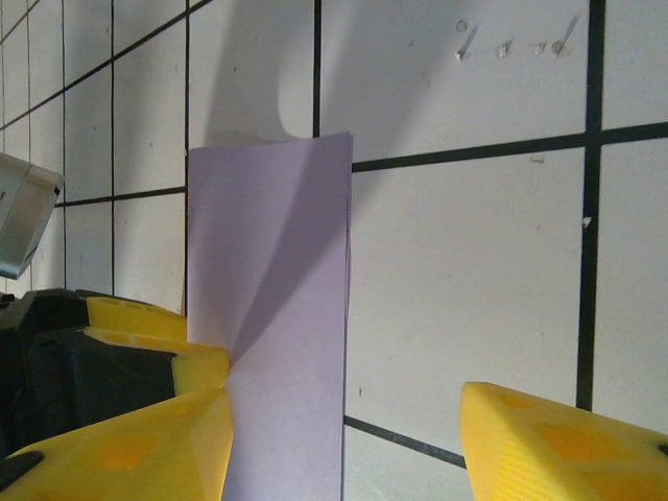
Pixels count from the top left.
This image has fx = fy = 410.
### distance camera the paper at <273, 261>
19.0 cm

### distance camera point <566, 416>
7.2 cm

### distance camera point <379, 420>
15.4 cm

